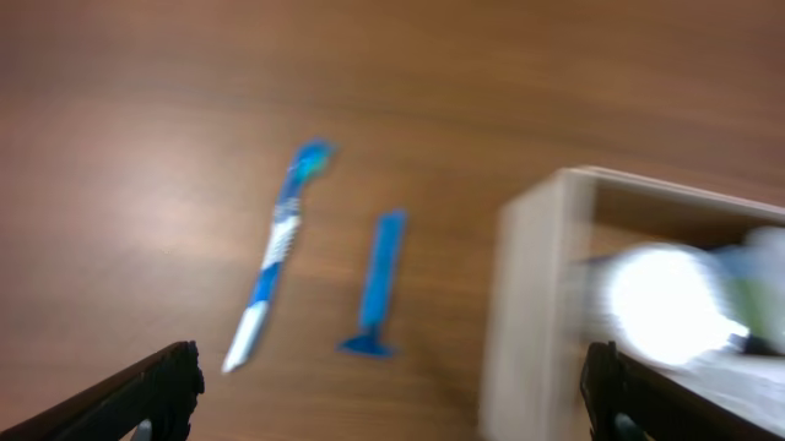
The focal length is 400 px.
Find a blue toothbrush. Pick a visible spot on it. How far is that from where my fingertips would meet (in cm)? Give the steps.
Where the fingertips would meet: pixel (389, 362), depth ~ 9.5 cm
Blue toothbrush: pixel (309, 163), depth ~ 33.9 cm
Forward = object depth - fingertip depth = 33.9 - 9.5 = 24.4 cm
Right of the fingertips ~ -7.0 cm
Down from the fingertips ~ -8.3 cm
Straight-line distance = sqrt(forward**2 + right**2 + down**2) = sqrt(24.4**2 + (-7.0)**2 + (-8.3)**2) = 26.7 cm
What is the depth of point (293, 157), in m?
0.338
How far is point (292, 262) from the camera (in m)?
0.320
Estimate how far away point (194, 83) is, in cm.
34.2
